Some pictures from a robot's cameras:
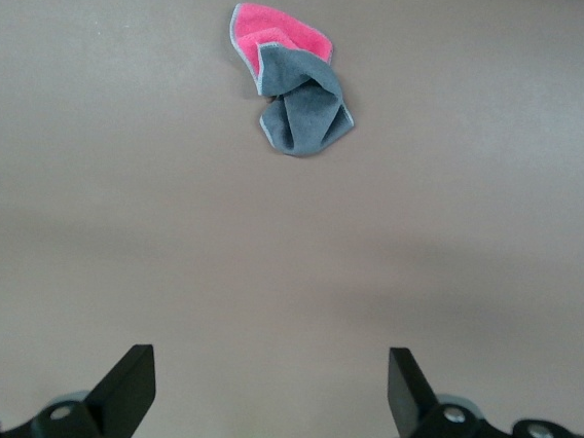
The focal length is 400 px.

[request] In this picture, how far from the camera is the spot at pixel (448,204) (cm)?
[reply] 56.0
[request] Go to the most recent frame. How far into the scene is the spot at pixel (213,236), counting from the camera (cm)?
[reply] 58.1
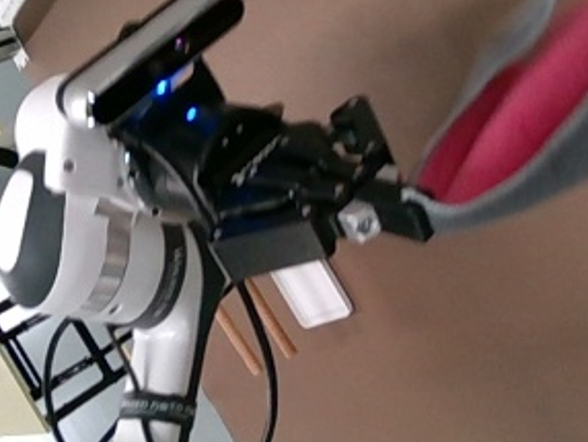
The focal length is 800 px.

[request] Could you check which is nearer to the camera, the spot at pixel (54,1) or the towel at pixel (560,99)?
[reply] towel at pixel (560,99)
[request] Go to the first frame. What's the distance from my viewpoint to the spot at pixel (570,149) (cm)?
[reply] 53.8
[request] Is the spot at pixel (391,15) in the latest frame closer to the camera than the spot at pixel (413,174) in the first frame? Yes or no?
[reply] no
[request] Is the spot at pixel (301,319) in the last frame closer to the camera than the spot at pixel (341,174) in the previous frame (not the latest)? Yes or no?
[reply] no
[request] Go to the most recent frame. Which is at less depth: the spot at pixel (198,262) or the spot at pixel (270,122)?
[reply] spot at pixel (270,122)
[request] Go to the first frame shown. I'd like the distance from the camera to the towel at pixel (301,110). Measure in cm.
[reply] 50.6
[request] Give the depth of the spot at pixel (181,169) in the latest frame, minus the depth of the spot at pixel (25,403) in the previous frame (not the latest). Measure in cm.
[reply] -14.3
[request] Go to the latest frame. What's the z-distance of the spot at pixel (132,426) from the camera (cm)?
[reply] 62.8
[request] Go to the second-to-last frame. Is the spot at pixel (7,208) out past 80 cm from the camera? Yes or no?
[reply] no
